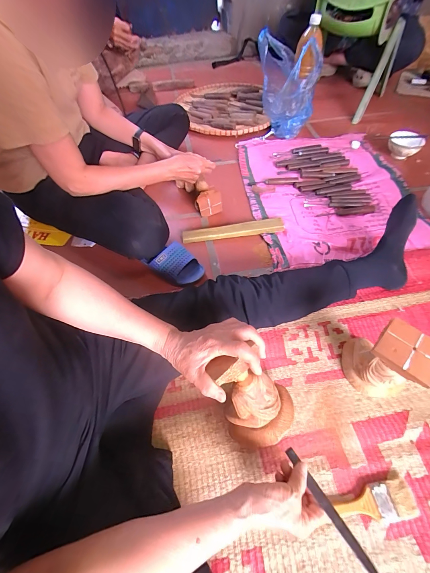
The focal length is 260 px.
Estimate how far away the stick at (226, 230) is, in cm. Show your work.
Edge pixels: (182, 236), (284, 224)
Real span ≈ 29.2 cm
Apparent span = √((284 − 182)² + (236 − 224)²) = 103 px
Distance = focal length × real span ÷ apparent span = 260 × 29.2 ÷ 103 = 73.7 cm
